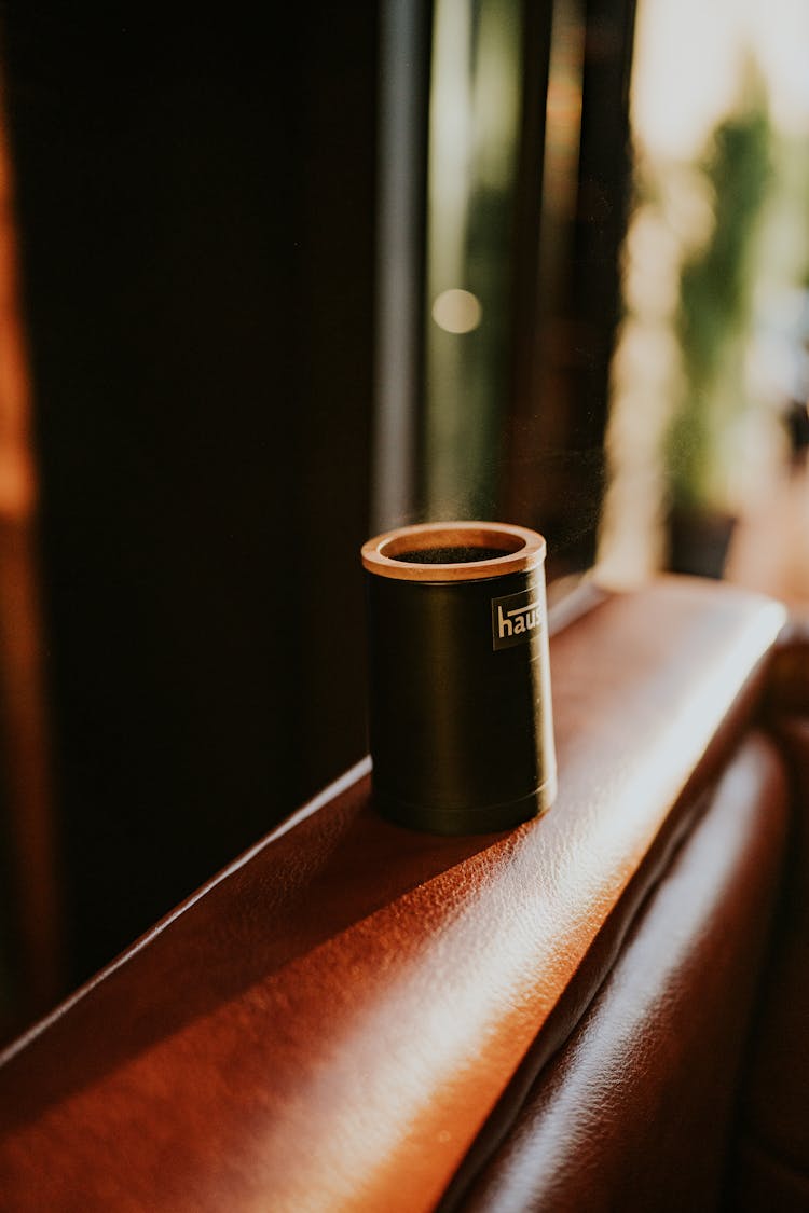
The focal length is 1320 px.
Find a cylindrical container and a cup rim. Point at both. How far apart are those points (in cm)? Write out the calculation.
Cylindrical container: pixel (460, 677), depth ≈ 51.7 cm
Cup rim: pixel (451, 536), depth ≈ 56.6 cm
Offset across the image ≈ 5.8 cm
Depth offset = 56.6 − 51.7 = 4.9 cm
Straight-line distance = √(offset across the image² + depth offset²) = √(5.8² + 4.9²) = 7.6 cm
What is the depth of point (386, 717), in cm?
53.8
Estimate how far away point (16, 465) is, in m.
0.797
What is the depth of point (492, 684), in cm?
52.1
